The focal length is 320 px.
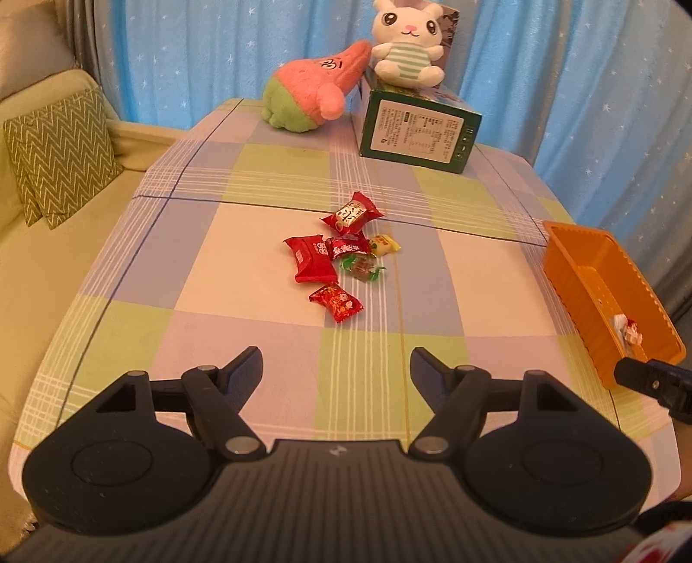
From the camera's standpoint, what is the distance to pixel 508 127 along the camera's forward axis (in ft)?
2.477

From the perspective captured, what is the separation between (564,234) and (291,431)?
456 millimetres

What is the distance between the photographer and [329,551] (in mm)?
35

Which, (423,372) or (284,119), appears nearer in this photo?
(423,372)

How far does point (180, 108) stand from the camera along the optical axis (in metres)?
1.004

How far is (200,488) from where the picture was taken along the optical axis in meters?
0.045

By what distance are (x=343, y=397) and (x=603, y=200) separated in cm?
105.2

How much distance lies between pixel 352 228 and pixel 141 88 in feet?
3.889

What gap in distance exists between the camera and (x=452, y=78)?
65.4 centimetres

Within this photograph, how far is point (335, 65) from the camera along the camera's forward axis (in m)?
0.541

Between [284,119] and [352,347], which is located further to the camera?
[284,119]

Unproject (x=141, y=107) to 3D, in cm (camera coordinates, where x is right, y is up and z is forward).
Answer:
(-79.5, 67.6, 101.4)

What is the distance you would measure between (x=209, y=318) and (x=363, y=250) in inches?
7.11

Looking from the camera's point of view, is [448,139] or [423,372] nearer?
[423,372]

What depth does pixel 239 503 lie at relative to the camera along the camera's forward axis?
4.3 cm

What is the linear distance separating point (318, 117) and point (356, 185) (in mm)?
175

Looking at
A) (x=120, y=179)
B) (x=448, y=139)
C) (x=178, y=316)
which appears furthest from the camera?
(x=120, y=179)

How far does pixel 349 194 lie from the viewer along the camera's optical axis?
449 mm

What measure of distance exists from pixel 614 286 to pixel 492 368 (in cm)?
34.6

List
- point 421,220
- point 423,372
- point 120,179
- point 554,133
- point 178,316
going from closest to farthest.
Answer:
point 423,372 < point 178,316 < point 421,220 < point 554,133 < point 120,179

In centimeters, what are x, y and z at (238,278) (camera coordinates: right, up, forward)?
(-10.1, -0.5, 32.4)

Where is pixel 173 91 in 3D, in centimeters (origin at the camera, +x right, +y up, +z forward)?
(-61.0, 67.9, 95.3)

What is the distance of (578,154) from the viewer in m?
0.715
